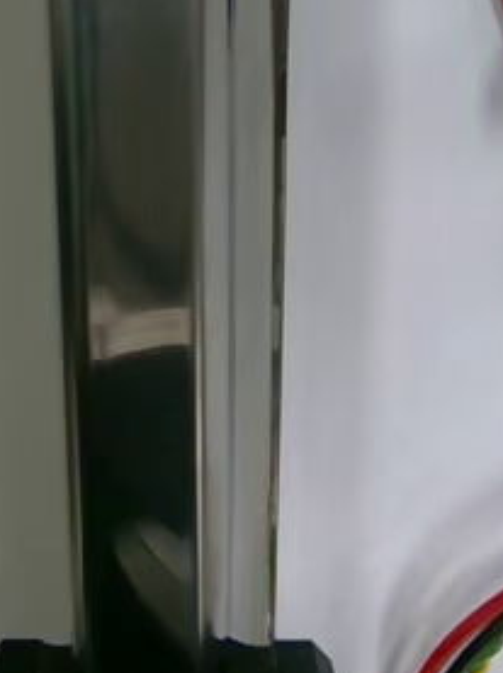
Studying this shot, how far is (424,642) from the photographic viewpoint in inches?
5.43

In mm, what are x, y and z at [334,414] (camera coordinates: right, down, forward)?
(10, 9, 123)

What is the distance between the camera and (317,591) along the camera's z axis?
5.19 inches

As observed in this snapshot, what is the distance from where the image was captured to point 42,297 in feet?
0.371

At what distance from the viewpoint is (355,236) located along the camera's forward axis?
0.116m

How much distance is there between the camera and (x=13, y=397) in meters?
0.117

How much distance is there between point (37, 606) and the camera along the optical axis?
128mm

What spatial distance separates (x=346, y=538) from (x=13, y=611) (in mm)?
44

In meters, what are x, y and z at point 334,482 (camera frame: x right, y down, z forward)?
(0.010, 0.018, 0.126)

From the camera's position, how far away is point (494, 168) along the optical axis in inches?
4.61

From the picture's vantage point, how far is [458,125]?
0.375ft

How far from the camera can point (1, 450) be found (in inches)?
4.70

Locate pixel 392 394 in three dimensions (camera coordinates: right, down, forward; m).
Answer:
(0.017, 0.007, 0.124)
